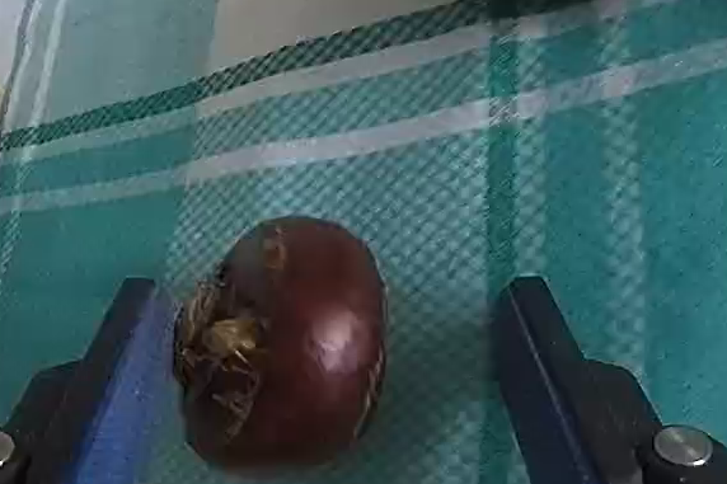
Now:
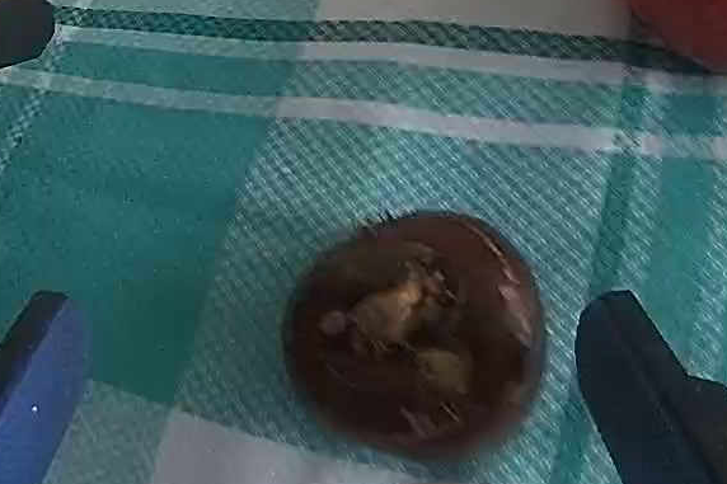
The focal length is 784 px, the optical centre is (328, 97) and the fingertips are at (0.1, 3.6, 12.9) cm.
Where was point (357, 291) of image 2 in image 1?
[197, 342]
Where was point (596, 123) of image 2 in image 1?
[468, 99]
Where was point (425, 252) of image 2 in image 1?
[228, 289]
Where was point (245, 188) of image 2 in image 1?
[168, 263]
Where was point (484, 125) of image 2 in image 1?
[361, 136]
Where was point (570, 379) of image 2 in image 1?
[486, 394]
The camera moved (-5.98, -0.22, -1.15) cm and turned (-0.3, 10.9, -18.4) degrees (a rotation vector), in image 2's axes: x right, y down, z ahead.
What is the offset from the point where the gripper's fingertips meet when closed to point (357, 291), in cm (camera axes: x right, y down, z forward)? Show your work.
In image 1: (197, 342)
Lens distortion: small
With the camera's turn undone = (197, 342) rotated by (0.3, -10.9, 18.4) degrees = (-37, 271)
Shift in x = -37 - 357 = -394 px
Pixels from centre = -37 - 328 = -365 px
Depth = (focal length * move right - pixels from centre * move ahead) / shift = (784 * (-5.98) - (-365) * (-1.15)) / (-394) = (-4688.32 - 419.75) / (-394) = -5108.07 / (-394) = 13.0 cm
Right of the camera = (x - centre x) * depth / focal length = (357 - 328) * 13.0 / 784 = 0.5 cm
Down from the camera = (y - centre y) * depth / focal length = (291 - 97) * 13.0 / 784 = 3.2 cm
From the fingertips = (right, down, depth) - fingertips = (0.5, 3.2, 13.0) - (0.1, 3.6, 12.9) = (0.4, -0.4, 0.1) cm
Between the fingers? yes
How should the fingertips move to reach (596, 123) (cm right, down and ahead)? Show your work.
In image 1: (468, 99)
Lens distortion: small
With the camera's turn undone = (468, 99) rotated by (0.3, -10.9, 18.4) degrees = (313, 115)
Shift in x = 313 - 596 = -283 px
Pixels from centre = 313 - 328 = -15 px
Depth = (focal length * move right - pixels from centre * move ahead) / shift = (784 * (-5.98) - (-15) * (-1.15)) / (-283) = (-4688.32 - 17.25) / (-283) = -4705.57 / (-283) = 16.6 cm
Right of the camera ≈ 5.9 cm
Down from the camera ≈ 0.6 cm
From the fingertips = (right, down, depth) - fingertips = (5.9, 0.6, 16.6) - (0.1, 3.6, 12.9) = (5.8, -3.0, 3.7) cm
Between the fingers? no
